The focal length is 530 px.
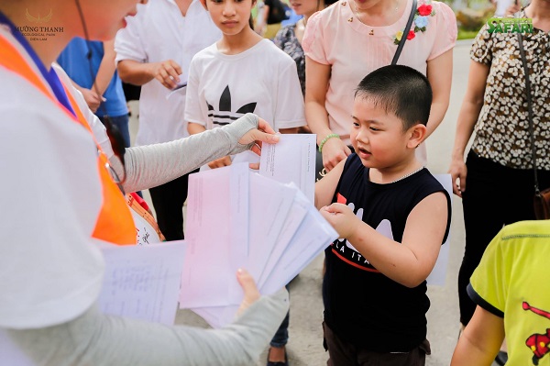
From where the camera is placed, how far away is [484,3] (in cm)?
753

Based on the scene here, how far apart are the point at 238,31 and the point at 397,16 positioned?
1.92 ft

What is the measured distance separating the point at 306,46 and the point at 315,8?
536 mm

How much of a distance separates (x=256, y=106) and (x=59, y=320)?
1423 mm

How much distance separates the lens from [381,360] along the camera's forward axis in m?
1.44

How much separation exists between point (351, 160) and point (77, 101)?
2.52ft

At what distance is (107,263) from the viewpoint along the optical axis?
0.83 meters

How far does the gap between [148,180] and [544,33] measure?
144cm

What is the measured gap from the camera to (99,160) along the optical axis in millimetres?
879

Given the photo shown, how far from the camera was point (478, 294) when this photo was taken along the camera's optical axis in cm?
113

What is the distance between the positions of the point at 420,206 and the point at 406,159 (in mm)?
150

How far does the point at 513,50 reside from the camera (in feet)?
6.16

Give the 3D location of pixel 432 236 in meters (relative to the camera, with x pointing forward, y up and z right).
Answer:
(1.26, -0.13, 0.37)

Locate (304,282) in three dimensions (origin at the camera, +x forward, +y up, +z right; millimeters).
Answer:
(2809, -523, 157)

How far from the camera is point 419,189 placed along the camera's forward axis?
1.33 meters

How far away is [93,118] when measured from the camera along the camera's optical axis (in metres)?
1.30

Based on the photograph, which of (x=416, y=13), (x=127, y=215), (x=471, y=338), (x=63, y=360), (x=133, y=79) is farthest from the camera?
(x=133, y=79)

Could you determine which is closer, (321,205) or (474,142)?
(321,205)

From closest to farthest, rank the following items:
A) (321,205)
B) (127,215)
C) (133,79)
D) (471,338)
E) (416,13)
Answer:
(127,215), (471,338), (321,205), (416,13), (133,79)

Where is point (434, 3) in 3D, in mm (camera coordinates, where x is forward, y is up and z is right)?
(1884, 636, 563)

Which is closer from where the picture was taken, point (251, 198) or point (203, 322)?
point (251, 198)

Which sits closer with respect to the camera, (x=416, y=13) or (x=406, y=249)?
(x=406, y=249)

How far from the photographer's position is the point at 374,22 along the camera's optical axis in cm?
186
